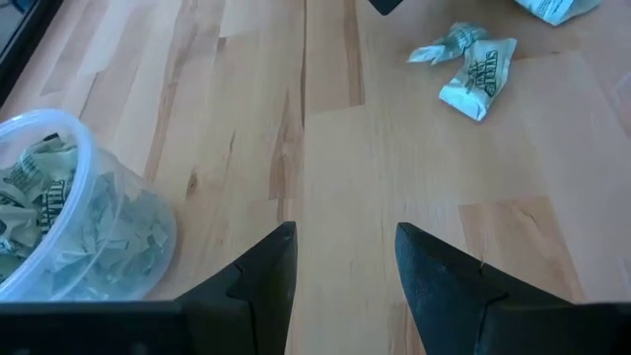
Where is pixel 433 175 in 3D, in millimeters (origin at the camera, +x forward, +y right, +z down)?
(181, 65, -3)

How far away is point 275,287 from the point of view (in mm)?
74

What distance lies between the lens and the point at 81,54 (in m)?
0.36

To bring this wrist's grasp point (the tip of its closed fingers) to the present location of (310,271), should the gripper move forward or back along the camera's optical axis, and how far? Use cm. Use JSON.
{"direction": "forward", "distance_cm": 6.6}

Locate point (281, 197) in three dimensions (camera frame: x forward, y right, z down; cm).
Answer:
(20.1, -2.3, 1.1)

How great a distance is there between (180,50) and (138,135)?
0.10 meters

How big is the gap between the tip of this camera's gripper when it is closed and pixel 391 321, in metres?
0.07

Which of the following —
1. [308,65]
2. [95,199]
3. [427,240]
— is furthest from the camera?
[308,65]

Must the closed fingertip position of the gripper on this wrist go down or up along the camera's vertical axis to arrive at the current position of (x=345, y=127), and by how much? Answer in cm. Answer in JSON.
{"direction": "up", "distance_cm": 5.4}

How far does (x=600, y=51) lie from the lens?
186 millimetres

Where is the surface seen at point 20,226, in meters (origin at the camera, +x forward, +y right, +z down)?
(0.141, -0.133, 0.020)

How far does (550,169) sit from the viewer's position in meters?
0.17

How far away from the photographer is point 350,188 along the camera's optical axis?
0.19 meters

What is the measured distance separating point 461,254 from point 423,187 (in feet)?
0.34

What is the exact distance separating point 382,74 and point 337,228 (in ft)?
0.38

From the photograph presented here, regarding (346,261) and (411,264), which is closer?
(411,264)

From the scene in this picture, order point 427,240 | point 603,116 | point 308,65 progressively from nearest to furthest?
1. point 427,240
2. point 603,116
3. point 308,65

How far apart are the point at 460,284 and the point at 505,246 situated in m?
0.11

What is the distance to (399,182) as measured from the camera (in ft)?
0.60

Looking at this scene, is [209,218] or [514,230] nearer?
[514,230]

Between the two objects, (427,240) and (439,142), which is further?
(439,142)

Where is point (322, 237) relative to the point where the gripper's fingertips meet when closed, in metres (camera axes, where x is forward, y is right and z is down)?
(0.073, -0.008, 0.013)

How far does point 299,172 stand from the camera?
207 millimetres

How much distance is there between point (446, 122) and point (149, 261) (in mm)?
193

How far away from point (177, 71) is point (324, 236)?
0.713 ft

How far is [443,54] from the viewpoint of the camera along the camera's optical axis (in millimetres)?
202

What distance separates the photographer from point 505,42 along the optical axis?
19.2 cm
